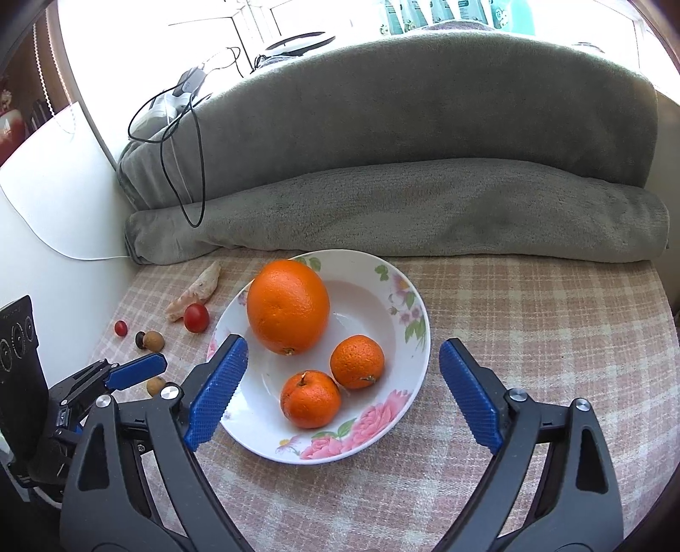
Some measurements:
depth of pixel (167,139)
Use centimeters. 28.0
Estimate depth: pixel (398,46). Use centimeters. 15.4
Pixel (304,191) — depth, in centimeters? 26.7
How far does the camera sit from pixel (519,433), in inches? 1.9
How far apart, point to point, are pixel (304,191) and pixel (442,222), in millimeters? 143
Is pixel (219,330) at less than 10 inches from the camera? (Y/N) Y.
